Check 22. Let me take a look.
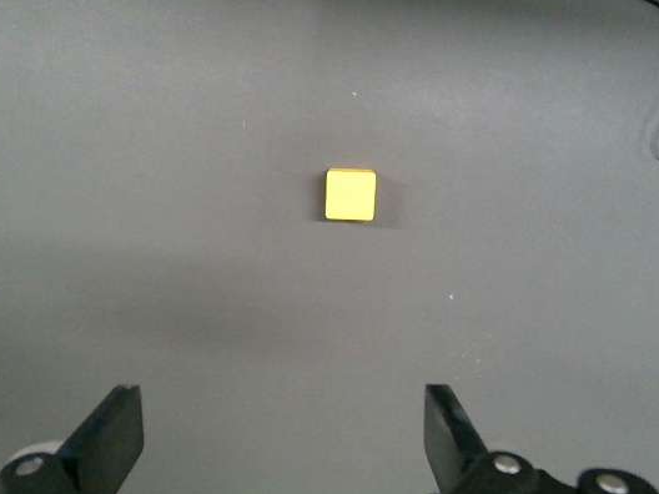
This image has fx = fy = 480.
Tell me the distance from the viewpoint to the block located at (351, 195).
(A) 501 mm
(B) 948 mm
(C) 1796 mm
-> A
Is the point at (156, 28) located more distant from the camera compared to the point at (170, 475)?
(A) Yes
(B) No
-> B
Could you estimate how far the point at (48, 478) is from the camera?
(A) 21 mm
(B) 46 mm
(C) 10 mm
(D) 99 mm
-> D
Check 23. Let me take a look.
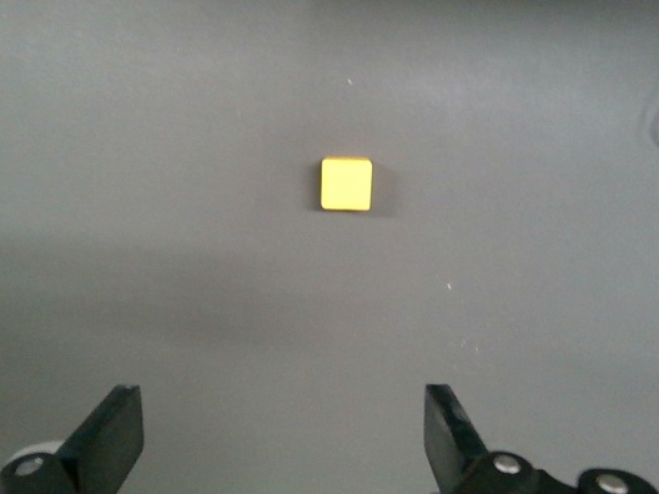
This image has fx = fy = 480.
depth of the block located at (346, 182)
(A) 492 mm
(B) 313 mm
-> A
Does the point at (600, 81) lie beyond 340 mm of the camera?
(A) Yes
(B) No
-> A
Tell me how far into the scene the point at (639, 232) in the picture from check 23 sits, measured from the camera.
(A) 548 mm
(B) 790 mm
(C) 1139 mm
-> A
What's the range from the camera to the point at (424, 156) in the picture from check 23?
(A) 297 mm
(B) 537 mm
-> B
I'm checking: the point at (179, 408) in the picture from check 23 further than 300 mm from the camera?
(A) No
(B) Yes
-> B
